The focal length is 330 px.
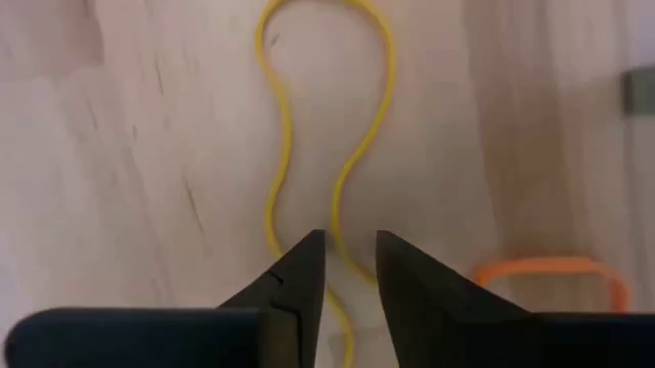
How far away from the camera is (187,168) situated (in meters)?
0.104

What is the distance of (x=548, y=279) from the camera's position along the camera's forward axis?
114 mm

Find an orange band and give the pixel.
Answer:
(541, 271)

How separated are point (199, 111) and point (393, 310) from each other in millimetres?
81

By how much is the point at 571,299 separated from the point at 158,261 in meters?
0.143

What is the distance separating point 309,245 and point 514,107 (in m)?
0.079

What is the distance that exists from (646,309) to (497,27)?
114mm

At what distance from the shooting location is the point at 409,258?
8.3 cm

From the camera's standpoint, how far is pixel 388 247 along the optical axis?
0.301 feet

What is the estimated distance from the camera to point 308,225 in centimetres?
10.8

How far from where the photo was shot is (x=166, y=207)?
105mm

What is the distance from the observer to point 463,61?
103 millimetres

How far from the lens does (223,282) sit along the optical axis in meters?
0.110

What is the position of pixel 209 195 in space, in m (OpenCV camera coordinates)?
(-0.037, 0.003, 0.105)

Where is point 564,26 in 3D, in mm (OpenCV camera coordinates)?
(75, -50, 103)

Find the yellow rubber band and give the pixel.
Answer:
(286, 113)
